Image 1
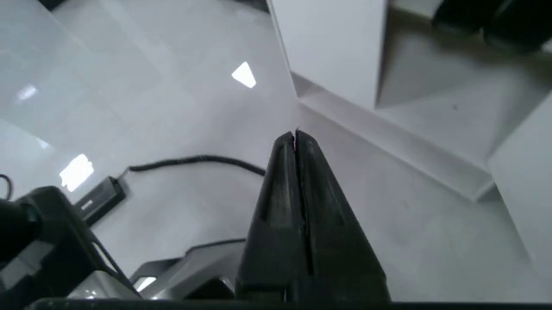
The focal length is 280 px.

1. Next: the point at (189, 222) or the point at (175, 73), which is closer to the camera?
point at (189, 222)
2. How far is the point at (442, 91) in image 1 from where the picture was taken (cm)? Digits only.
68.8
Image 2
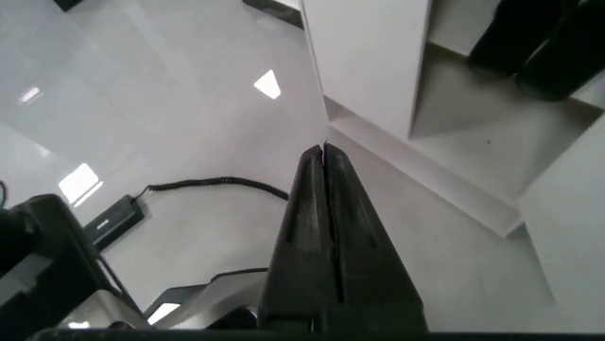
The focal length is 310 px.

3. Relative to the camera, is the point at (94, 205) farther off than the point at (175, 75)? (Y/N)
N
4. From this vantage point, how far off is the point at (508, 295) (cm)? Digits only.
69.0
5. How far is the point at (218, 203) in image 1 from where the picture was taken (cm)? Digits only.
89.0
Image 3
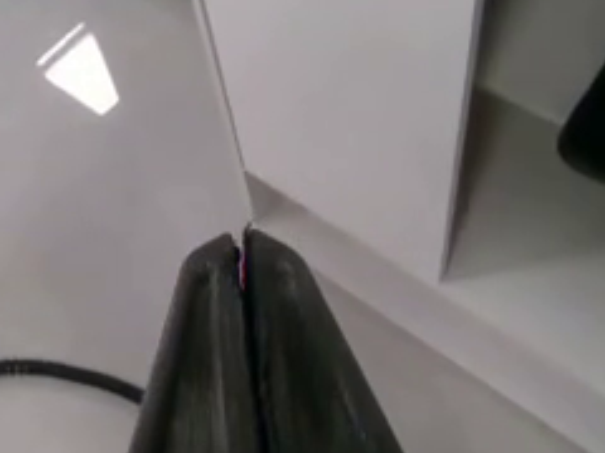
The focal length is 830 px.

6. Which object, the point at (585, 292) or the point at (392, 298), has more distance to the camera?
point at (392, 298)
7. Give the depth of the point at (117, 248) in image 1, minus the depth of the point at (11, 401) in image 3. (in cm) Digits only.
-14.8
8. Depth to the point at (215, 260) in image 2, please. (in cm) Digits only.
91.1
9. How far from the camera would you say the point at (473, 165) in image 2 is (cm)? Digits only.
69.8
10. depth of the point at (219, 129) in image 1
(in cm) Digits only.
101.0
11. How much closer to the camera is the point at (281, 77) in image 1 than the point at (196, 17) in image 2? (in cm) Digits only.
42.2
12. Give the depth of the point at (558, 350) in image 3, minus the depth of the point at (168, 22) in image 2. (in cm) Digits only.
-61.9
